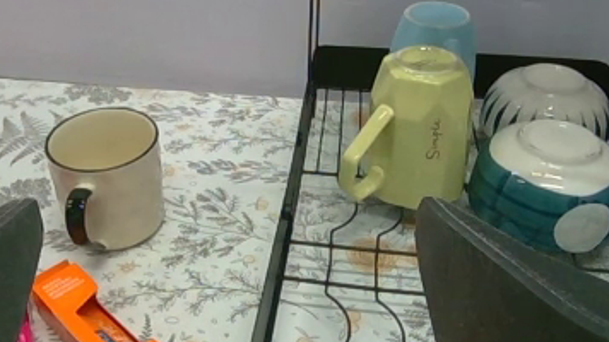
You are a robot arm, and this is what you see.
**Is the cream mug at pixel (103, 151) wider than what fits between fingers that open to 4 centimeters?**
Yes.

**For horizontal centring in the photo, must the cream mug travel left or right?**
right

